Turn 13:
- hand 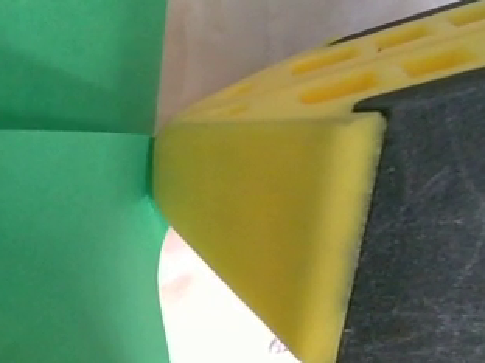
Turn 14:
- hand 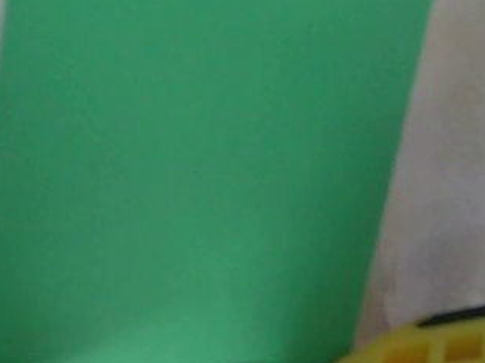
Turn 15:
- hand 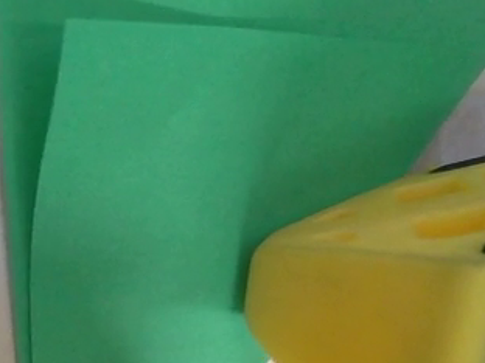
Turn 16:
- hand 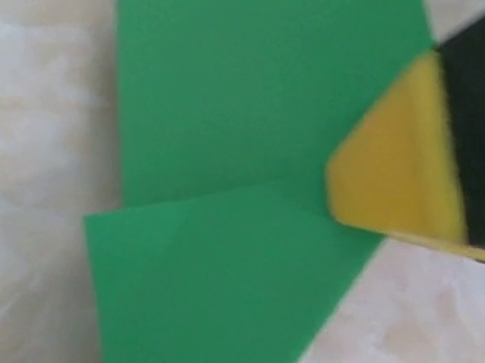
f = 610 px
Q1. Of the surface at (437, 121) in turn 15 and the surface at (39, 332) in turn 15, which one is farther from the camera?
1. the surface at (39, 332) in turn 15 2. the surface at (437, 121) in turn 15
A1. 2

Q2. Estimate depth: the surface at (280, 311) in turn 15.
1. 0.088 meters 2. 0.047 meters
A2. 1

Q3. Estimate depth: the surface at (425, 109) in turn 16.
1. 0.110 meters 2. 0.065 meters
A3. 1

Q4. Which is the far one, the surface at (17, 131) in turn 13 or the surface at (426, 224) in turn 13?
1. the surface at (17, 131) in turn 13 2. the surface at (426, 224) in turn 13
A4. 1

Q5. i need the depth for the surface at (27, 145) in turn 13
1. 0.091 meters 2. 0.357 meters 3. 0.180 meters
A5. 1

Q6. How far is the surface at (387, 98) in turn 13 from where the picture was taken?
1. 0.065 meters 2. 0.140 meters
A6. 1

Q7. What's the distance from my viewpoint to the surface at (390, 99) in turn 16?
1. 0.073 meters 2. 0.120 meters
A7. 2

